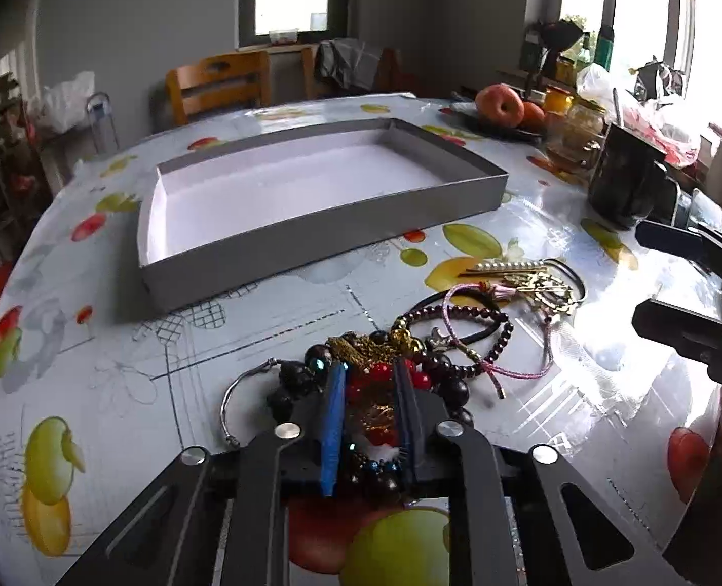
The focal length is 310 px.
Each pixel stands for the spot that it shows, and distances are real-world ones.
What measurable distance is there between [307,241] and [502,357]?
132mm

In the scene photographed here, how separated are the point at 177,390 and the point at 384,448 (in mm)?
105

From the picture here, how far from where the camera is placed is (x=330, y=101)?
0.59 m

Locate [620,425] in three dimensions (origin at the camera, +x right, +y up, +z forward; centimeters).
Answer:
(14.5, -7.5, 11.8)

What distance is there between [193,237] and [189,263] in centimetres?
8.6

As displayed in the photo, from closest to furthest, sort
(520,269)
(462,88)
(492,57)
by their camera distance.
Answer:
(520,269) < (462,88) < (492,57)

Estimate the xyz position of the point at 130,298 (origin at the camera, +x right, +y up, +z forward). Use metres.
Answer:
(-0.162, -0.003, 0.175)

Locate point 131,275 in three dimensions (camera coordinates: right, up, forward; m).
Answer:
(-0.175, 0.014, 0.192)

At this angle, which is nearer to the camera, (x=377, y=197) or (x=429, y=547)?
(x=429, y=547)

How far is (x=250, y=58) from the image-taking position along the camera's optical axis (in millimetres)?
936

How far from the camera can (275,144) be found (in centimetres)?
30.9

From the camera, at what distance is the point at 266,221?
0.24m

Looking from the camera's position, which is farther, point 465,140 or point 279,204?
point 465,140

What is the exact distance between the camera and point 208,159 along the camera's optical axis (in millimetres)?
281

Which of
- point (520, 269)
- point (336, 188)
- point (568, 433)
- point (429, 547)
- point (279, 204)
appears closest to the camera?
point (429, 547)

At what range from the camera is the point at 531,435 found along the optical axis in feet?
0.40

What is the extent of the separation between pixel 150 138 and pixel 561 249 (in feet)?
2.25

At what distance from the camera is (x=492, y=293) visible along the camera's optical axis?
183 millimetres

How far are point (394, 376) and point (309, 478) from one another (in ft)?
0.16

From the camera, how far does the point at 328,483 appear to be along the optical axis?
0.07 meters

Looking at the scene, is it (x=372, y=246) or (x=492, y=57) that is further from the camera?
(x=492, y=57)

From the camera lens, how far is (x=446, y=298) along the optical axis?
17.5 centimetres

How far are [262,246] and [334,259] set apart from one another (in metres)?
0.05
